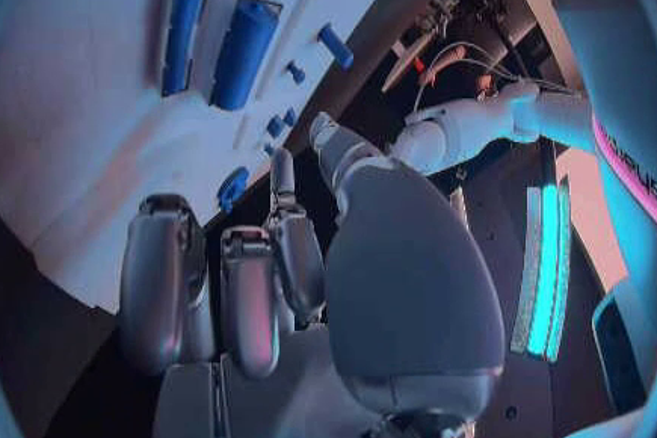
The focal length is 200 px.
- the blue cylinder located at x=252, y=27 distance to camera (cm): 9.3
